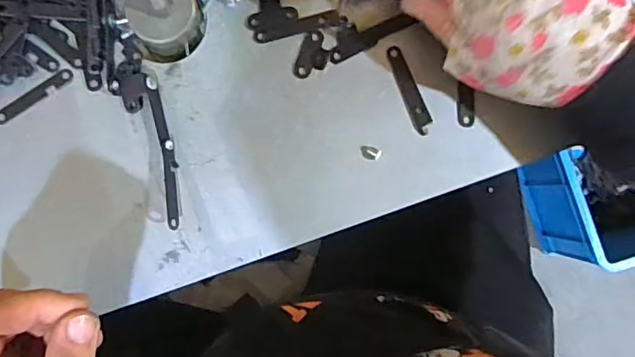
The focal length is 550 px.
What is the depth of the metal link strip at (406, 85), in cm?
31.9
